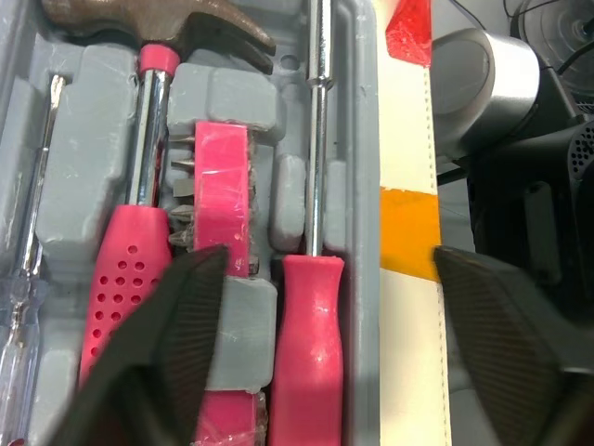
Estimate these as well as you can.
(1) Which one is less deep in the scene, the spot at pixel (496, 150) or the spot at pixel (71, 307)?
Solution: the spot at pixel (71, 307)
(2) Work out how far the spot at pixel (539, 233) is from the camera's viewpoint.
Solution: 20.6 cm
(3) In this picture, how far from the camera is the spot at pixel (474, 293)?
Solution: 8.1 cm
(4) quick q: the spot at pixel (486, 400) farther from cam than the spot at pixel (130, 270)? True or false?
Solution: false
(5) 5 cm — is the spot at pixel (356, 324) closer than that to the camera? True or false?
Solution: false
